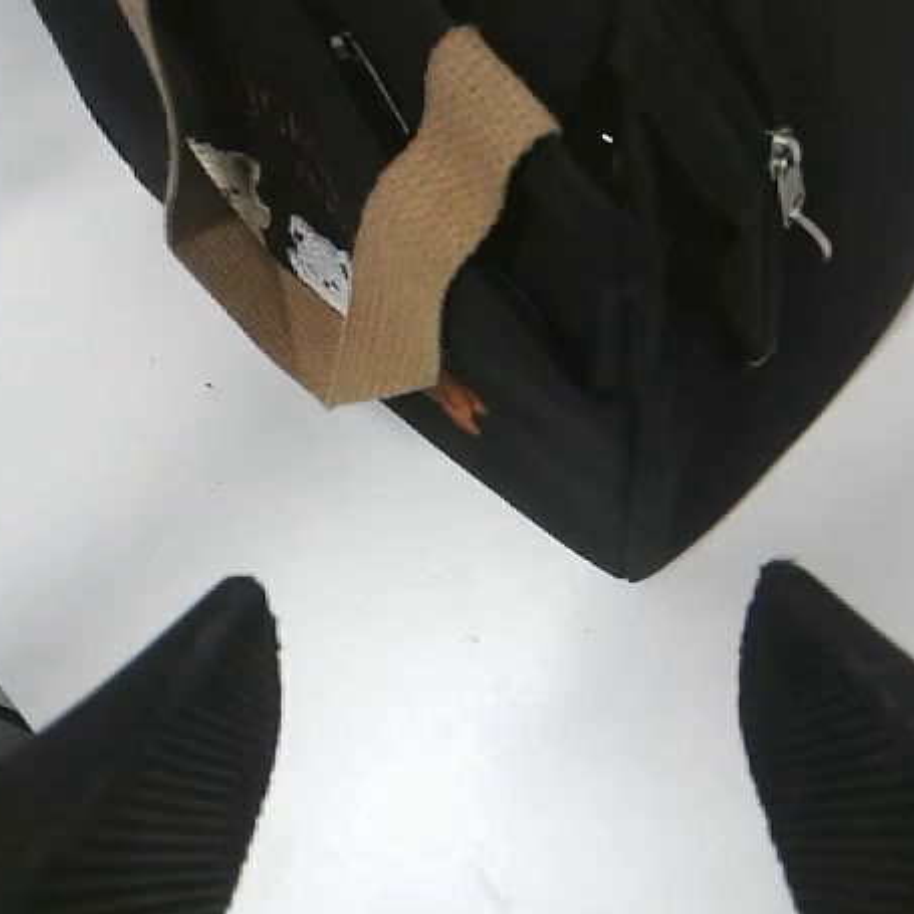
Prompt: Looking at the wrist camera feed, what's the up/down separation between the tan strap and the gripper's pointing line?
Response: Up by 0.032 meters

Prompt: Left or right of the claw is the tan strap?
Response: Left

Prompt: Moving forward 0.07 meters along where it's aimed, does the hand stay short of the tan strap? Write 1 for yes and 0 for no.
Response: 1

